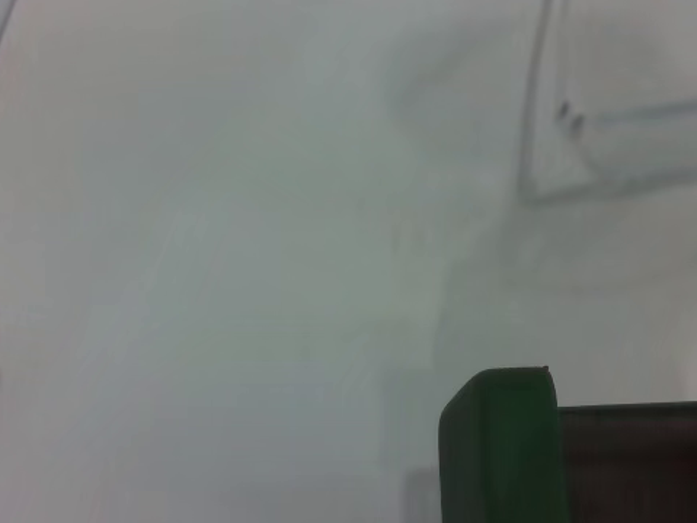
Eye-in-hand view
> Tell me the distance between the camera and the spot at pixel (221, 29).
0.421m
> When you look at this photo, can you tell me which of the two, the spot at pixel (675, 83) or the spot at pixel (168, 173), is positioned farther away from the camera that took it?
the spot at pixel (168, 173)
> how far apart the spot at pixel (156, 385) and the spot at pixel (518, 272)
0.153m
